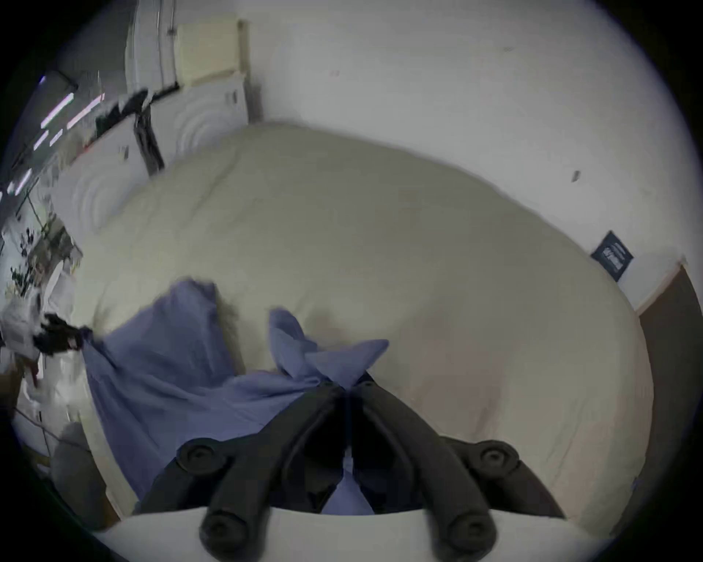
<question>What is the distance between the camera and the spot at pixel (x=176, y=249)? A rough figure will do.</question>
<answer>approximately 0.29 meters</answer>
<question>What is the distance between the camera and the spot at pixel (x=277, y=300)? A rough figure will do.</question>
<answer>approximately 0.25 meters</answer>
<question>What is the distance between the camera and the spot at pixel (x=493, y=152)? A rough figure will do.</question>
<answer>approximately 0.48 meters</answer>
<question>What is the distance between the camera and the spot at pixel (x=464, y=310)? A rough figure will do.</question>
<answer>approximately 0.25 meters</answer>
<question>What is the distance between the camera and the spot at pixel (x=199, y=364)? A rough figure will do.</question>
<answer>approximately 0.18 meters</answer>
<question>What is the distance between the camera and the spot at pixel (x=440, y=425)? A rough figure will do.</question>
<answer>approximately 0.17 meters</answer>
